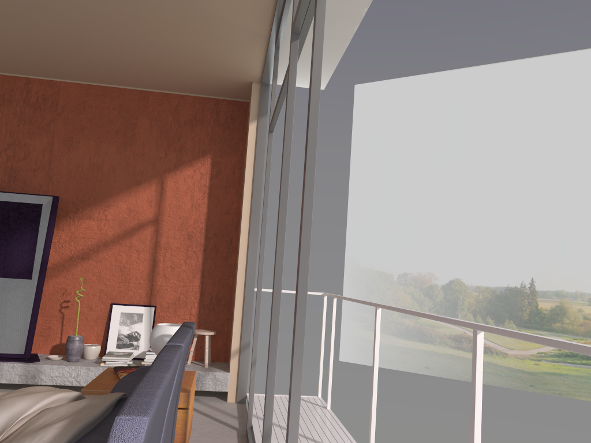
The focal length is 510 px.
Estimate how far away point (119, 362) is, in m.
4.971
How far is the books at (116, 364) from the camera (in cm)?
496.7
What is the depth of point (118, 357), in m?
4.955
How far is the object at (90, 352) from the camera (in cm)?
511.7
